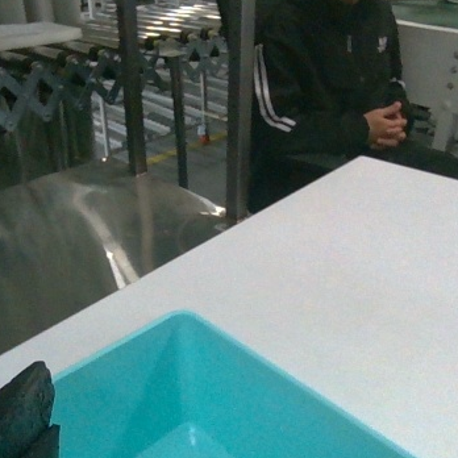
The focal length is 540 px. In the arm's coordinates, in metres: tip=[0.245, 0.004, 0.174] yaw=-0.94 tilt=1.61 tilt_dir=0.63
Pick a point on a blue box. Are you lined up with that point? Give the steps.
Blue box: at (321, 445)
Spot straight below the gripper: below the image
Error right in the image ≈ 0.044 m
Error up in the image ≈ 0.135 m
Image right, in the arm's axes = (cos(yaw), sin(yaw)) = (cos(-0.94), sin(-0.94)) = (0.590, -0.808)
Image up, in the arm's axes = (-sin(yaw), cos(yaw)) = (0.808, 0.590)
Move = error right · image right + error up · image up = 0.044 · (0.590, -0.808) + 0.135 · (0.808, 0.590) = (0.135, 0.044) m
Target = tip + move = (0.245, 0.004) + (0.135, 0.044) = (0.380, 0.048) m
Length of the move = √(0.135² + 0.044²) = 0.142 m
Lined up (within 0.02 m)? 0.142 ≥ 0.02, so no
